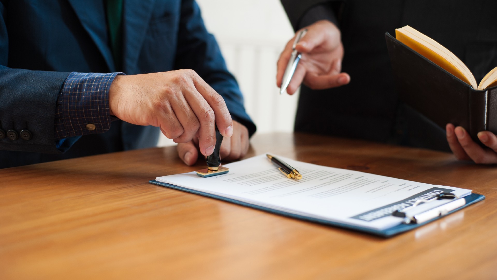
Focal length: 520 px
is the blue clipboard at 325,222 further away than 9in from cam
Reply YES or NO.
YES
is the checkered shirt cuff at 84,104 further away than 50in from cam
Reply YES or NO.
NO
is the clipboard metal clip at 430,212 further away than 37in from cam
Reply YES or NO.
NO
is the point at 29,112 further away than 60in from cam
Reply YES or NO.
NO
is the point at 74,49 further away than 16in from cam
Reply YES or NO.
YES
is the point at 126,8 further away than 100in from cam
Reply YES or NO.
NO
